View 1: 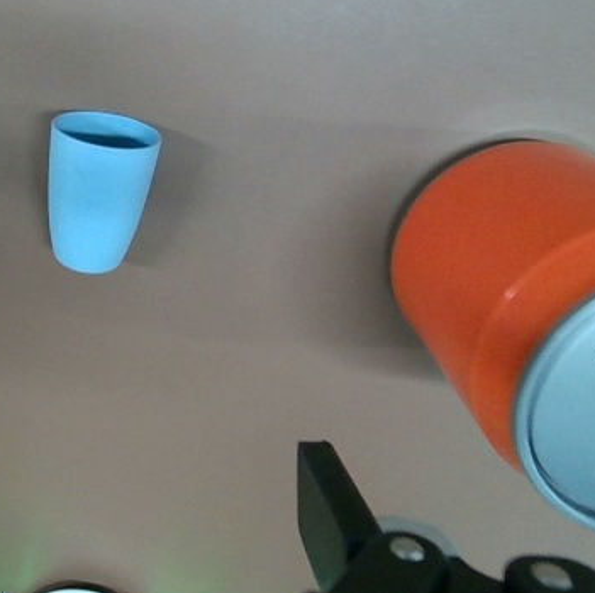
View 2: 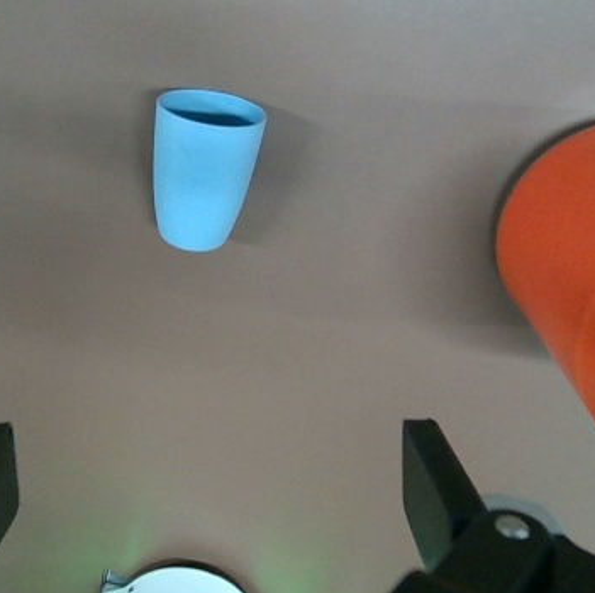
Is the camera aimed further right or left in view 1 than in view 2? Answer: right
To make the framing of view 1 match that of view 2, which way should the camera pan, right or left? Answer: left
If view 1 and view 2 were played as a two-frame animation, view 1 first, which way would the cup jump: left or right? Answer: right
